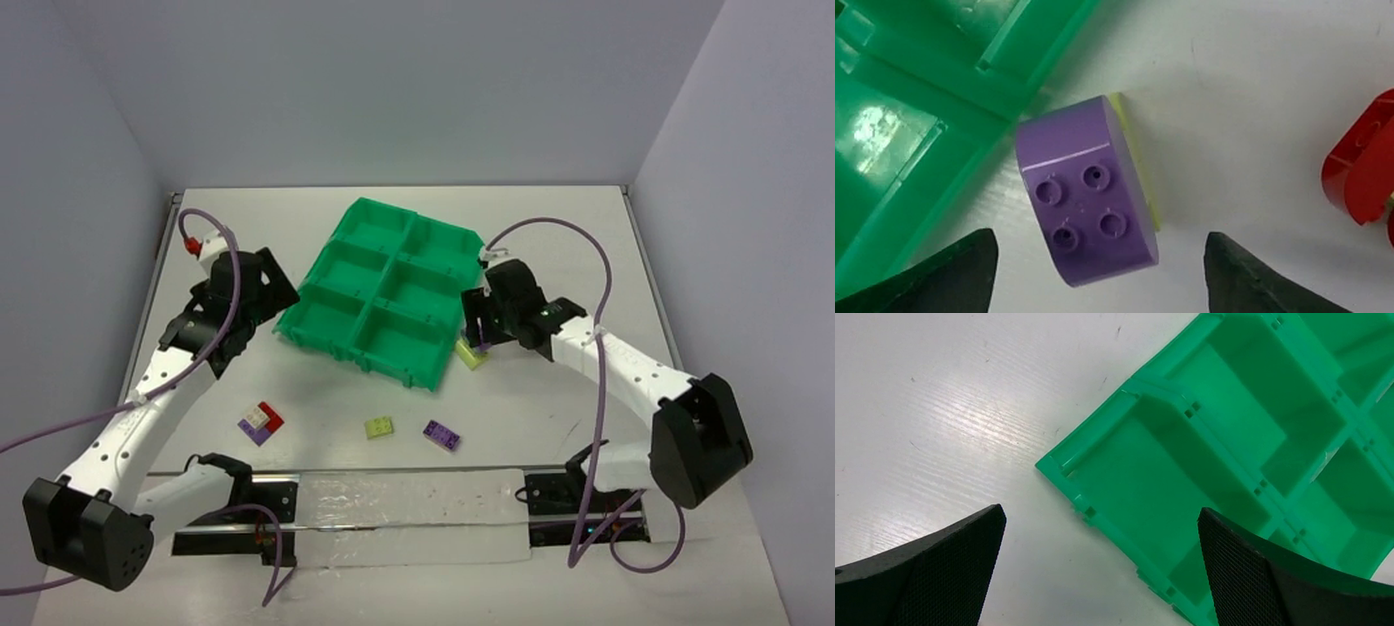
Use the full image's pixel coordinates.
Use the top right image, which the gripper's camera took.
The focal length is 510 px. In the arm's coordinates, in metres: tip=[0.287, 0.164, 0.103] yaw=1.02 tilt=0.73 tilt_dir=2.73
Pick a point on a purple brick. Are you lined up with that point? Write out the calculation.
Purple brick: at (1087, 210)
Where the gripper would land if lowered vertically: (1106, 228)
Offset right in the image ≈ -0.007 m
Offset up in the image ≈ 0.005 m
Image right, in the arm's axes = (cos(yaw), sin(yaw)) = (cos(1.02), sin(1.02)) = (0.523, 0.852)
Image up, in the arm's axes = (-sin(yaw), cos(yaw)) = (-0.852, 0.523)
Move = offset right · image right + offset up · image up = -0.007 · (0.523, 0.852) + 0.005 · (-0.852, 0.523) = (-0.008, -0.003) m
New position = tip + move = (0.287, 0.164) + (-0.008, -0.003) = (0.279, 0.161) m
Distance to move = √((-0.008)² + (-0.003)²) = 0.009 m
Lined up (within 0.02 m)? 0.009 < 0.02, so yes
